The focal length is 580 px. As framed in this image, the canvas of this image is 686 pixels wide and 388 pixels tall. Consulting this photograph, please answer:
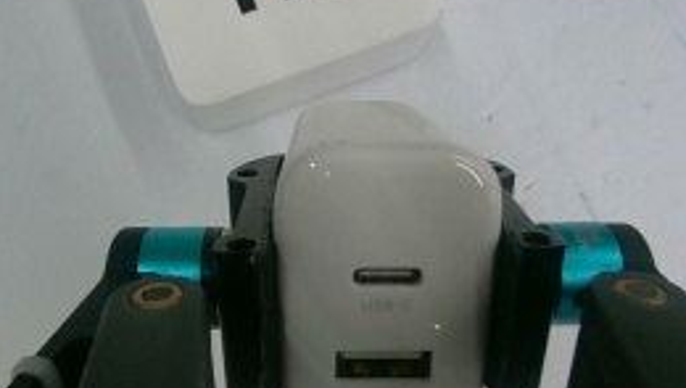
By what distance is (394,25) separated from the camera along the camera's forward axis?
0.590 ft

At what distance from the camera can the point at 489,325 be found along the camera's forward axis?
9.2 cm

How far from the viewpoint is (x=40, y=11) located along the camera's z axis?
199mm

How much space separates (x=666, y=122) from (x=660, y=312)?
6.71 inches

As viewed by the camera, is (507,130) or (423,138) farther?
(507,130)

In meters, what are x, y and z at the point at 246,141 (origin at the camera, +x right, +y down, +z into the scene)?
(-0.034, -0.018, 0.200)

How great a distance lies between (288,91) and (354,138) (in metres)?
0.104

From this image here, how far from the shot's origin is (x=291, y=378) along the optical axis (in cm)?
9.2

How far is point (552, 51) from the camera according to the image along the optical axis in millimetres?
217

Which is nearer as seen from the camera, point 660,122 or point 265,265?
point 265,265

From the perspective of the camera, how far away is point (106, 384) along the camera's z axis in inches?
2.27

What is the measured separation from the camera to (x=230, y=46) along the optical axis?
0.174 metres

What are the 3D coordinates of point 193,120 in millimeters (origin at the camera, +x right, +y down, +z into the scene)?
(-50, -24, 190)

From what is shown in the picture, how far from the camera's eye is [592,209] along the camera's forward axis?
21.0 centimetres

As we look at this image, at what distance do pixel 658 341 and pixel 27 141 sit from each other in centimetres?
19.5

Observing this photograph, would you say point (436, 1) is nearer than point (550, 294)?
No

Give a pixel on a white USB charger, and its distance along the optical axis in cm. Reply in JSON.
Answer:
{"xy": [389, 207], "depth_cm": 8.4}

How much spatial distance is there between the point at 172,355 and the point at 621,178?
193 millimetres
